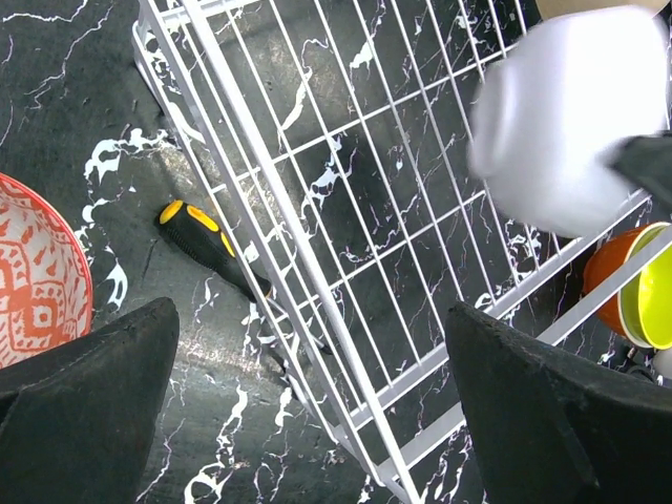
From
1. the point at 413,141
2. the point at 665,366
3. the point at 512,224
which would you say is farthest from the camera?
the point at 665,366

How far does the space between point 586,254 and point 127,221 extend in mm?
427

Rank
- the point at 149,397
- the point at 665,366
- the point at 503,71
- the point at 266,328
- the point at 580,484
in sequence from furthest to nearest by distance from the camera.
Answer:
the point at 665,366 → the point at 266,328 → the point at 503,71 → the point at 149,397 → the point at 580,484

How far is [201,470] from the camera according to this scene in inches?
11.87

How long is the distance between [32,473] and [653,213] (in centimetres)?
60.3

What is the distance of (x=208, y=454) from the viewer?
0.994 ft

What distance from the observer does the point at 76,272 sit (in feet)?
0.63

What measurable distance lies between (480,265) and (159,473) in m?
0.30

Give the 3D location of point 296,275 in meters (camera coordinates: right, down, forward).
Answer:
(-0.028, 0.017, 0.321)

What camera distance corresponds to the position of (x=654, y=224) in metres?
0.42

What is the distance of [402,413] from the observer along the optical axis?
1.236ft

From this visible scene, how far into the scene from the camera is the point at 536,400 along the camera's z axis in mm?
89

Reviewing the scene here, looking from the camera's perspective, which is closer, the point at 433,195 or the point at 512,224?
the point at 433,195

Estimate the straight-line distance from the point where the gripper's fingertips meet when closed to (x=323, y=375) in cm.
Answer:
7.7

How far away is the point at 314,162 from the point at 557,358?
247 mm

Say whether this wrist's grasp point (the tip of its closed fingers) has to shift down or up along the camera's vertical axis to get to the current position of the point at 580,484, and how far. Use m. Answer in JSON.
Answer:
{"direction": "down", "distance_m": 0.019}

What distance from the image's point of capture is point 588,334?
48.0 centimetres

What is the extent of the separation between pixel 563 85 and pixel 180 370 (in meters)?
0.26

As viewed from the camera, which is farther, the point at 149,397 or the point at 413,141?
the point at 413,141

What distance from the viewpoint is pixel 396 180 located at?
13.91 inches

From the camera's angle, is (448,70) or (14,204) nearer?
(14,204)

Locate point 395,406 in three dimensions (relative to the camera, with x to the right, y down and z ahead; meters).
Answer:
(0.048, 0.127, 0.372)

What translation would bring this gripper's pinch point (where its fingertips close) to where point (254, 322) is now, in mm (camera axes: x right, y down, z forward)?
(-48, 30, 161)

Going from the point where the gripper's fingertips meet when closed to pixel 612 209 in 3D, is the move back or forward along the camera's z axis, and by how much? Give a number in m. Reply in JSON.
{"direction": "forward", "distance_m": 0.053}

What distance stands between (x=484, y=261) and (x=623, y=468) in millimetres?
351

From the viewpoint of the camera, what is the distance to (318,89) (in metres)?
0.32

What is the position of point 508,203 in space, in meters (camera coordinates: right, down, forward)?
(0.083, -0.023, 0.222)
